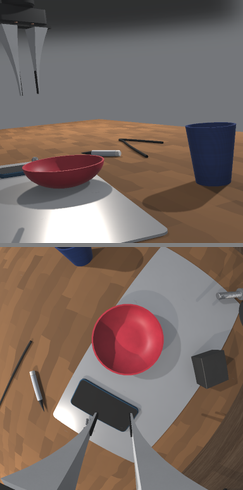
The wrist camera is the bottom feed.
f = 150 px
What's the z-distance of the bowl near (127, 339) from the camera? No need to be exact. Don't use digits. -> twenty-nine centimetres
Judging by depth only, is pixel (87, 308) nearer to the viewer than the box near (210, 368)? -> no
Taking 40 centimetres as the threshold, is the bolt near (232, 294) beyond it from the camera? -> no
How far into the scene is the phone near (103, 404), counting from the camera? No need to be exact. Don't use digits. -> thirty centimetres
